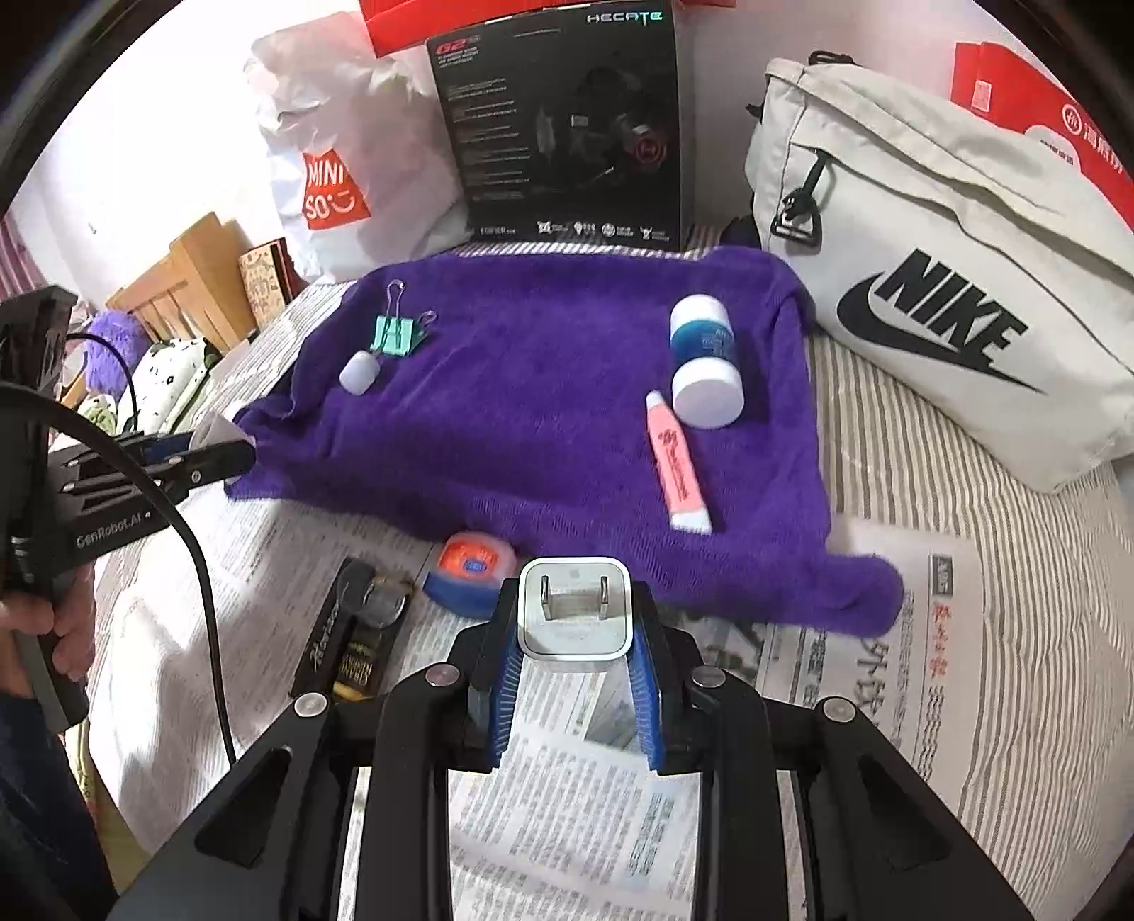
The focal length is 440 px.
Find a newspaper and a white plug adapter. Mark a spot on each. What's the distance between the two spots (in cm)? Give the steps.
Newspaper: pixel (887, 681), depth ≈ 13.4 cm
White plug adapter: pixel (575, 617), depth ≈ 9.8 cm
Gap across the image ≈ 14.0 cm
Depth gap = 13.4 - 9.8 = 3.6 cm
Distance = sqrt(gap across the image^2 + depth gap^2) = sqrt(14.0^2 + 3.6^2) = 14.5 cm
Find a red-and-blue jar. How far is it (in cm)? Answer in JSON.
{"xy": [472, 567], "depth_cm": 17.4}
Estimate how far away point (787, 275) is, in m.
0.229
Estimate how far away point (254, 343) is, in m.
0.374
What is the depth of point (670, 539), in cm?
15.0
